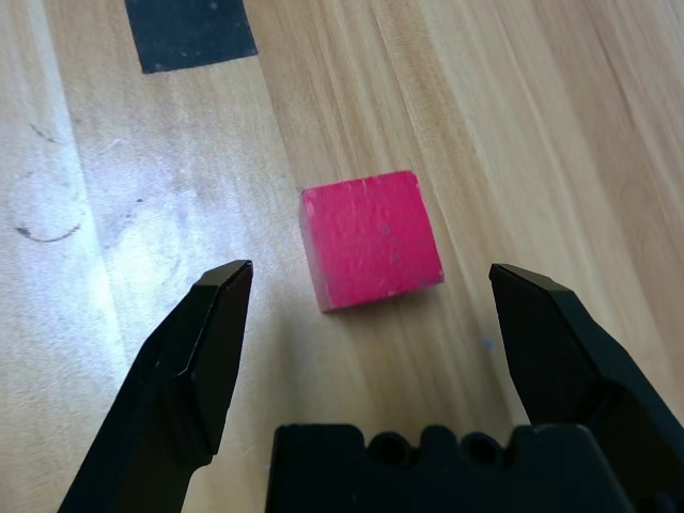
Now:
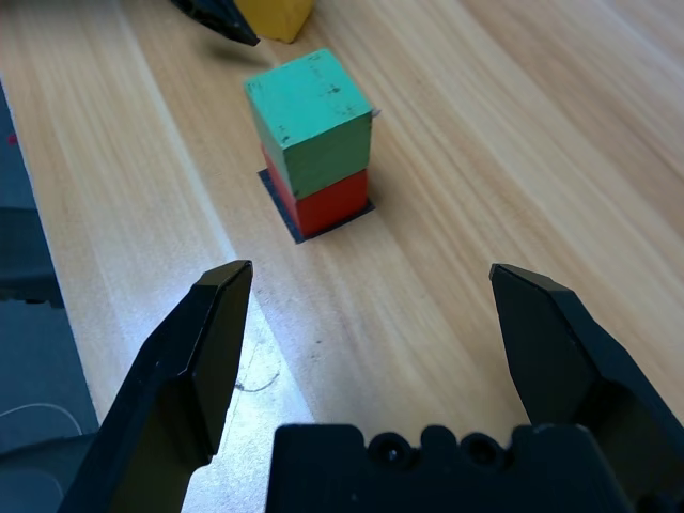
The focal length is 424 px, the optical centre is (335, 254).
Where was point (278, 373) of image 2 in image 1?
[78, 226]
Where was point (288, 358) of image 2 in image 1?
[95, 211]
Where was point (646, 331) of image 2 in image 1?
hidden
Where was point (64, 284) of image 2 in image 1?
out of view
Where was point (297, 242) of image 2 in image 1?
[145, 71]
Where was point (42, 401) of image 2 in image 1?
out of view
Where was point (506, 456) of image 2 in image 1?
on the gripper
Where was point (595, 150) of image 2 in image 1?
[550, 52]
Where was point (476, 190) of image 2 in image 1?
[391, 63]
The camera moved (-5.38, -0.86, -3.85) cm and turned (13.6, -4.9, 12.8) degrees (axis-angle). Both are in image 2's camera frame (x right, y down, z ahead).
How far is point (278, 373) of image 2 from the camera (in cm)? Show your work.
Match in image 1: (78, 226)
Lens distortion: small
Without the rotation = (78, 226) rotated by (-13.6, 4.9, -12.8) degrees = (130, 379)
Parallax in x = 130 - 278 = -148 px
Pixels from centre = 130 - 335 = -205 px
Depth = (focal length * move right - pixels from centre * move ahead) / parallax = (424 * (-5.38) - (-205) * (-3.85)) / (-148) = (-2281.12 - 789.25) / (-148) = -3070.37 / (-148) = 20.7 cm
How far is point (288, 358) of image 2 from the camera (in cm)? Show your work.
Match in image 1: (95, 211)
Lens distortion: small
Without the rotation = (95, 211) rotated by (-13.6, 4.9, -12.8) degrees = (144, 360)
Parallax in x = 144 - 288 = -144 px
Pixels from centre = 144 - 335 = -191 px
Depth = (focal length * move right - pixels from centre * move ahead) / parallax = (424 * (-5.38) - (-191) * (-3.85)) / (-144) = (-2281.12 - 735.35) / (-144) = -3016.47 / (-144) = 20.9 cm
